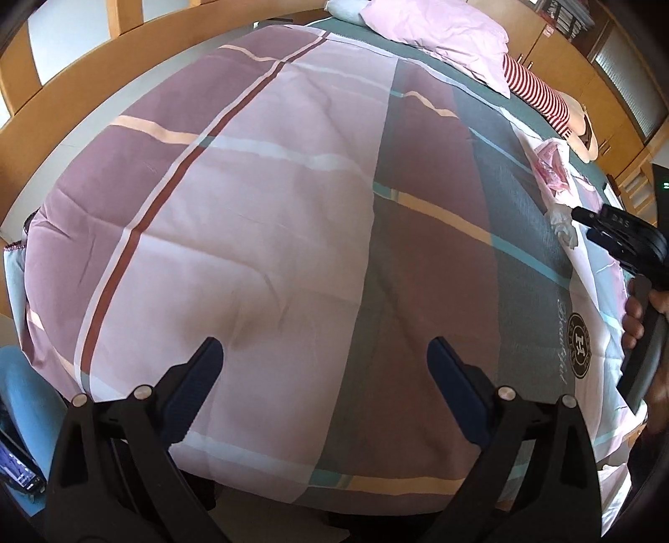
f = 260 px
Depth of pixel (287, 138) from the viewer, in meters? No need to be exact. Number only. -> 0.20
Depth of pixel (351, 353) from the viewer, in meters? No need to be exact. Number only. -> 0.14
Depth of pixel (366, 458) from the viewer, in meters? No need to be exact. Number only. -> 0.11
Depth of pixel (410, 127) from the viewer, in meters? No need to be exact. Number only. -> 0.24
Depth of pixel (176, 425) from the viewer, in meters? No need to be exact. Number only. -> 0.06
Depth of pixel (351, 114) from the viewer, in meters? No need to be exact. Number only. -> 0.23
